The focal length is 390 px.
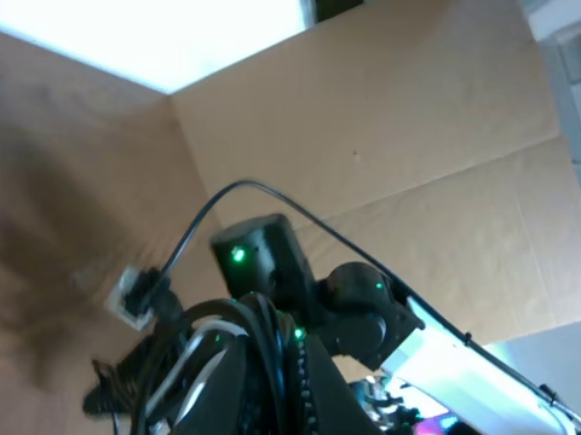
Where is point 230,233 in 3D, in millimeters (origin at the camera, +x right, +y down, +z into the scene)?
(-51, 14, 334)

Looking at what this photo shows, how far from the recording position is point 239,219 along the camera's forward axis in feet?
3.17

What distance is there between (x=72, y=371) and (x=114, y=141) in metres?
0.37

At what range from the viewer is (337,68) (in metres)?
0.87

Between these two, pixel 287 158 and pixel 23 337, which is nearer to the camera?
pixel 23 337

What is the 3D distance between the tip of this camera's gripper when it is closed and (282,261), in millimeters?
227

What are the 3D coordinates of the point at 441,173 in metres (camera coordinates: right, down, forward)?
(0.332, -0.097, 0.877)

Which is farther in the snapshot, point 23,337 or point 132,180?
point 132,180

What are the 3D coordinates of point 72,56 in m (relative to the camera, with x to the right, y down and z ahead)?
(-0.336, -0.249, 0.590)

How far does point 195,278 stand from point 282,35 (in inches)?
21.64

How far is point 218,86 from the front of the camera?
0.92 m

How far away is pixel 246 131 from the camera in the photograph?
926 millimetres

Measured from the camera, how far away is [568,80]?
2.80 meters

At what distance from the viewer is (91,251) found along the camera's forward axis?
0.48 m

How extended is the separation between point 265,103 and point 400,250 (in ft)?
1.51

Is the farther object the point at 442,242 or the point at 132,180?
the point at 442,242

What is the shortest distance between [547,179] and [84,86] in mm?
910

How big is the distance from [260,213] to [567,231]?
0.68m

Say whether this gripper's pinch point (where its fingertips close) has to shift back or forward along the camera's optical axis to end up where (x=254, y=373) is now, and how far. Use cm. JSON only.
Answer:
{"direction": "back", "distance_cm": 1.7}

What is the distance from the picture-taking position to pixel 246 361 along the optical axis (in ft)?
0.26

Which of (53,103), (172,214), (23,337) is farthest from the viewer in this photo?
(172,214)

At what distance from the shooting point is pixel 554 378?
10.376 ft

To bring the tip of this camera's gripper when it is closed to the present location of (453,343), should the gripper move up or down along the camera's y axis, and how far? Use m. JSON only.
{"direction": "down", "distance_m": 0.075}

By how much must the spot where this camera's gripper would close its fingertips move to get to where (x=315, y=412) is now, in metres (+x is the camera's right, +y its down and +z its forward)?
(0.008, -0.003, -0.034)

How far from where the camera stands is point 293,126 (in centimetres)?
90.7

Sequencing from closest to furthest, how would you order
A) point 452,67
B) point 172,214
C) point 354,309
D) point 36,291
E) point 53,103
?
point 354,309 → point 36,291 → point 53,103 → point 172,214 → point 452,67

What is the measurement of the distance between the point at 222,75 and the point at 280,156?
0.764 feet
